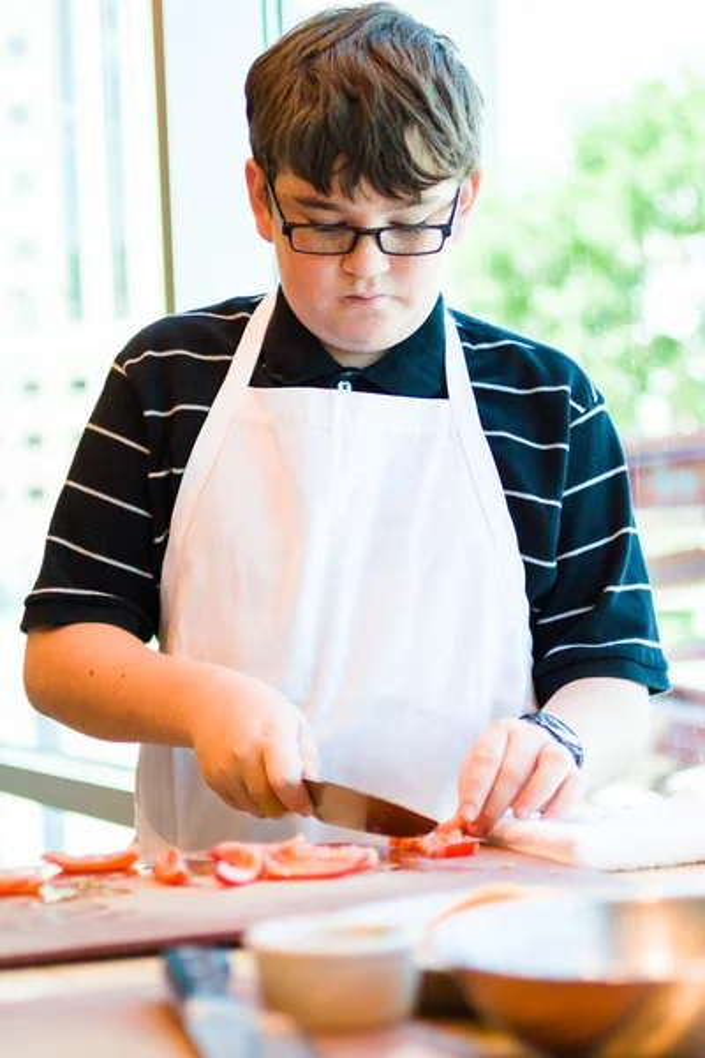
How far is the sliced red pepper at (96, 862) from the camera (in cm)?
150.6
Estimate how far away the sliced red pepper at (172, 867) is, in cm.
146.8
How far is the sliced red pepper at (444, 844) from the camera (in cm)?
153.2
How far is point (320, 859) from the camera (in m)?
1.489
